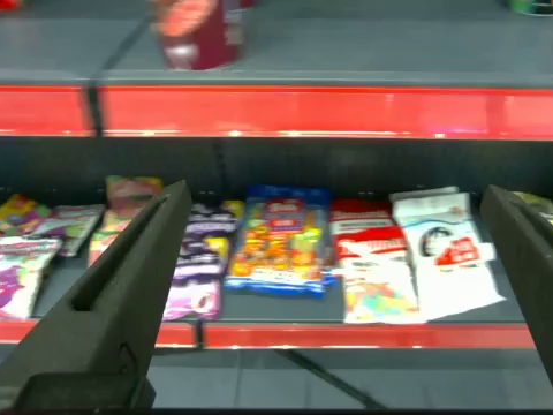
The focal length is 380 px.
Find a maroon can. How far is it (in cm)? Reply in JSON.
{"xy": [199, 47], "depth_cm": 29.9}
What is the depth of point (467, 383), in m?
0.94
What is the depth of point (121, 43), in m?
0.36
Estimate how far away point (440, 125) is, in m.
0.30
